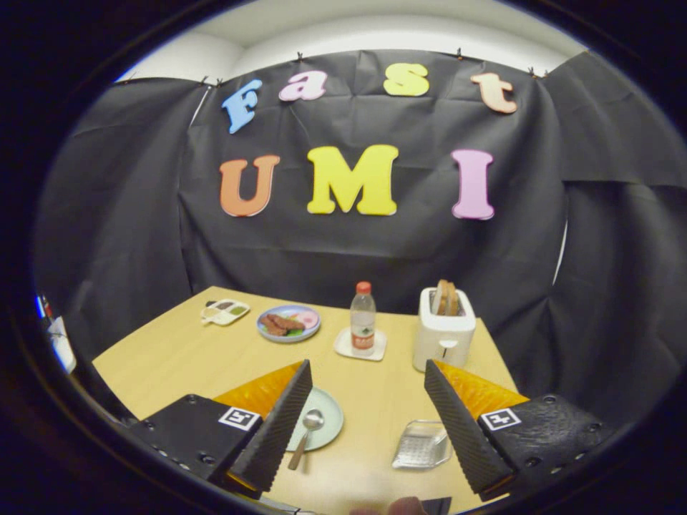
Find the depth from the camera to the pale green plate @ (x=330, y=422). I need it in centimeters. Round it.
32 cm
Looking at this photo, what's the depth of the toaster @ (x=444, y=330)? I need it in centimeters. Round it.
41 cm
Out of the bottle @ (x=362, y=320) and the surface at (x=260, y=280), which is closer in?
the bottle @ (x=362, y=320)
